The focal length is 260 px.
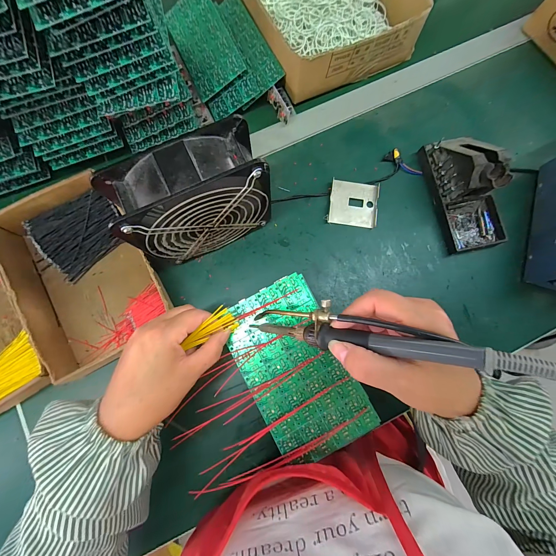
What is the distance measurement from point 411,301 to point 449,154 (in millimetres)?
284

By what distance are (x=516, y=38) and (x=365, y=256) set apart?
0.477m

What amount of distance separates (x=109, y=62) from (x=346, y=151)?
12.29 inches

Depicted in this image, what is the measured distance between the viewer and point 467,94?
0.422 meters

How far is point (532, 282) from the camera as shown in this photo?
35.8 centimetres

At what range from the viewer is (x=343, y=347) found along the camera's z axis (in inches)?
7.44

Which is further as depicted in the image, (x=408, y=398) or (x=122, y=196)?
(x=122, y=196)

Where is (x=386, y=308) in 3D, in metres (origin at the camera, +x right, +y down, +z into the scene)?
(0.076, 0.022, 0.182)

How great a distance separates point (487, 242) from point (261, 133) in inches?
14.22

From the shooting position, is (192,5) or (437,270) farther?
(192,5)

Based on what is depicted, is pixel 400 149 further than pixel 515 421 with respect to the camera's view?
Yes

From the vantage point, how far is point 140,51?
28.7 cm

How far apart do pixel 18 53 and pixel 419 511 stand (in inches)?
20.52

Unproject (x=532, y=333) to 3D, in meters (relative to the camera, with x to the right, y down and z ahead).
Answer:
(0.351, 0.077, 0.360)

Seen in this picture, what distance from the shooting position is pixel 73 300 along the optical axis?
1.142 ft

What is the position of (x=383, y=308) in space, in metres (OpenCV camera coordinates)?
(0.074, 0.021, 0.183)

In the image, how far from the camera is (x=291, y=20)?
0.423m

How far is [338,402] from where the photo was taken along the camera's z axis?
0.268 metres

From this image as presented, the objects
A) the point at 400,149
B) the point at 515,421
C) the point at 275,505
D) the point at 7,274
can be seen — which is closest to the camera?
the point at 515,421

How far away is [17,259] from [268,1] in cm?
55.0

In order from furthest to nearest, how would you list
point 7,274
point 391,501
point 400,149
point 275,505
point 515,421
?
point 400,149 → point 7,274 → point 275,505 → point 391,501 → point 515,421

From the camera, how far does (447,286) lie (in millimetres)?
364

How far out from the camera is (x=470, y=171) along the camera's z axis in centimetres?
32.5
